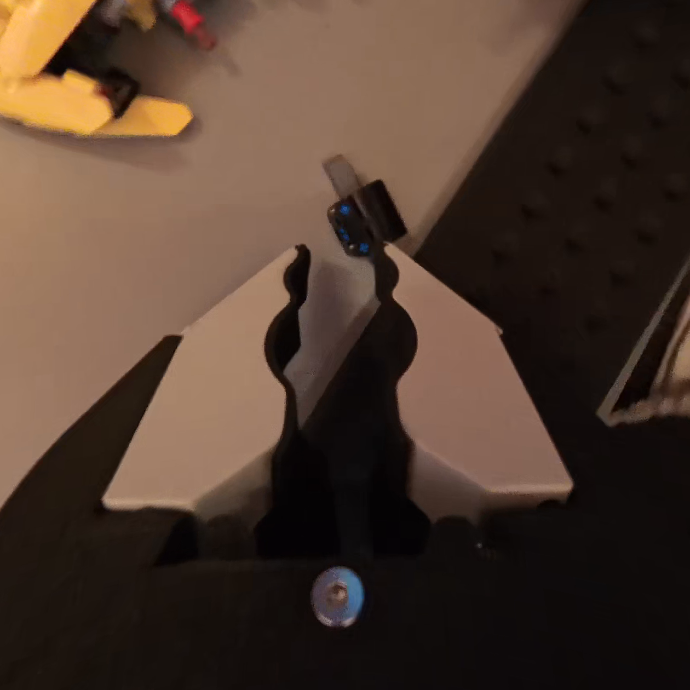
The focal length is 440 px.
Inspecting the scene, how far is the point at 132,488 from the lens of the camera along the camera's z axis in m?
0.068

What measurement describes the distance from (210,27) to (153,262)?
91mm

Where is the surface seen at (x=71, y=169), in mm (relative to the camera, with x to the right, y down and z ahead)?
(-98, -64, 152)

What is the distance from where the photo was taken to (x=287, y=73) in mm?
160

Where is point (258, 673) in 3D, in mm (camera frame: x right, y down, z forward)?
(-9, 32, 49)

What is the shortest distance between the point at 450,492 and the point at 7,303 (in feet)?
0.542

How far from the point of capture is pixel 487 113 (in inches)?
7.14

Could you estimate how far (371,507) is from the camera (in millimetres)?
178

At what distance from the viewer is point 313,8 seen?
6.18 inches

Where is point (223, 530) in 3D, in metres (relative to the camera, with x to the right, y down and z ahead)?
(-0.017, 0.025, 0.065)

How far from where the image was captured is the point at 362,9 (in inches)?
6.34

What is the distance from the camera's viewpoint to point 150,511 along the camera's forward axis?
0.066 meters

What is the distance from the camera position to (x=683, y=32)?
16.9cm

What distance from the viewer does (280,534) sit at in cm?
17.9
